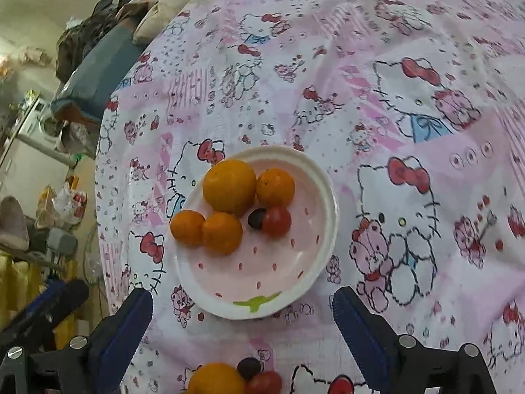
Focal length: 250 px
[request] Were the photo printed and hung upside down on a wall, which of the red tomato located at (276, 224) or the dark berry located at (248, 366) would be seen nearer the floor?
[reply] the red tomato
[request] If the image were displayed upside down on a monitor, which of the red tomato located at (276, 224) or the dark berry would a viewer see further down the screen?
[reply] the red tomato
